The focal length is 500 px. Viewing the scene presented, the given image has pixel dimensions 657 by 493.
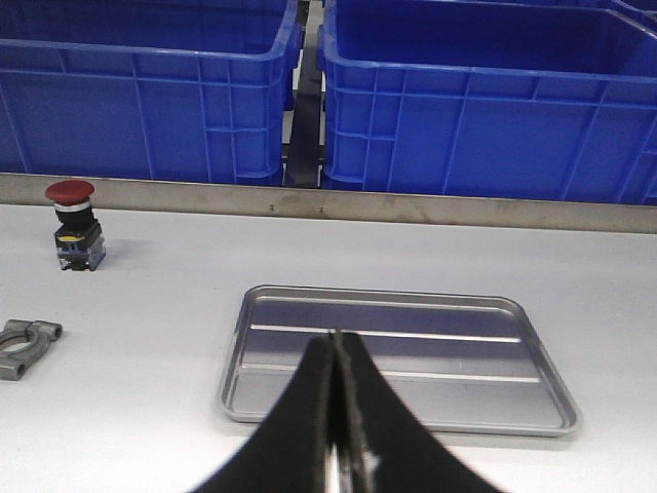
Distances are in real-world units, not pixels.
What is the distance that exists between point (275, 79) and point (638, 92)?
0.363 m

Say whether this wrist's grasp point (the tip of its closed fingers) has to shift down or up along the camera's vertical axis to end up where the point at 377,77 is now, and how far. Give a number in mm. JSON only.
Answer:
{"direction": "up", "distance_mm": 188}

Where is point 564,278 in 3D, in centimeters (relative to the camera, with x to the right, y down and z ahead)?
(23.4, 4.3, 50.0)

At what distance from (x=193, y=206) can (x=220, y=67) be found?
16.6cm

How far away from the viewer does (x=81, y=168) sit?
0.575 m

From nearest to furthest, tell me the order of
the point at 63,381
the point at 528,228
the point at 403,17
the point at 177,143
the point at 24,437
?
the point at 24,437, the point at 63,381, the point at 177,143, the point at 528,228, the point at 403,17

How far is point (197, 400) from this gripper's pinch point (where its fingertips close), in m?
0.251

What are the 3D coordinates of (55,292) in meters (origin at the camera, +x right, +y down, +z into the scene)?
(-0.231, 0.049, 0.437)

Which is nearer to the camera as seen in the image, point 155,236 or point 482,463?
point 482,463

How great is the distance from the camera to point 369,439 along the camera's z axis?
73 mm

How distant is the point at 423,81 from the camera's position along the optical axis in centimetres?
50.6

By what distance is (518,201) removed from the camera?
1.902 feet

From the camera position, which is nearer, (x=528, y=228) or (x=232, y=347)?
(x=232, y=347)

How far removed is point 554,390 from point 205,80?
41.3cm

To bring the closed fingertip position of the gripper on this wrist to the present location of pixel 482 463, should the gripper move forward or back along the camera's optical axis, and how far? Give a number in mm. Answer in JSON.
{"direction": "forward", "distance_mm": 192}

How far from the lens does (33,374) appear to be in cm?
35.2

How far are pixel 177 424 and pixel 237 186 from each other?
0.307 m

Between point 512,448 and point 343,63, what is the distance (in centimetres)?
36.3

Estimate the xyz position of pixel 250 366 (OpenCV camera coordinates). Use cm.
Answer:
(-5.4, 9.5, 36.7)

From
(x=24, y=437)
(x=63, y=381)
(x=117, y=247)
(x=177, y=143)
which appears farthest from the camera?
(x=177, y=143)

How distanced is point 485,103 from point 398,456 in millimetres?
503

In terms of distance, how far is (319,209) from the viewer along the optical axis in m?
0.585

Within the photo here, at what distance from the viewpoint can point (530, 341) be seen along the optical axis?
0.402m

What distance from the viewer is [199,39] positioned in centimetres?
78.1

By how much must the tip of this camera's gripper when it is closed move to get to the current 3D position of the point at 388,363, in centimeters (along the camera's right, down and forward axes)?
(4.4, 6.3, 26.0)

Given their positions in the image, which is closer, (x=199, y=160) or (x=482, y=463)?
(x=482, y=463)

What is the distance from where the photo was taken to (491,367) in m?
0.378
